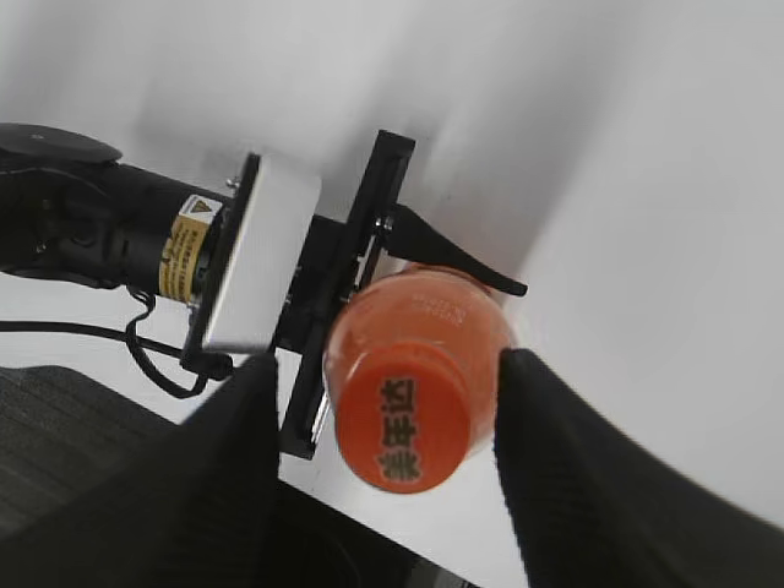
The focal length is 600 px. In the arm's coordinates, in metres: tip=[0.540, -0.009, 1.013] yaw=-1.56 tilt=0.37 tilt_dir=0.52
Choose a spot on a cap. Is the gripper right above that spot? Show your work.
Cap: at (401, 420)
Spot straight below the gripper: (389, 397)
Error right in the image: about 0.002 m
Error up in the image: about -0.005 m
Image right, in the arm's axes = (cos(yaw), sin(yaw)) = (cos(-1.56), sin(-1.56)) = (0.011, -1.000)
Image up, in the arm's axes = (-sin(yaw), cos(yaw)) = (1.000, 0.011)
Move = error right * image right + error up * image up = 0.002 * (0.011, -1.000) + (-0.005) * (1.000, 0.011) = (-0.005, -0.002) m
New position = tip + move = (0.540, -0.009) + (-0.005, -0.002) = (0.535, -0.011) m
Distance to move = sqrt((-0.005)^2 + (-0.002)^2) = 0.005 m
Lined up (within 0.02 m)? 0.005 < 0.02, so yes
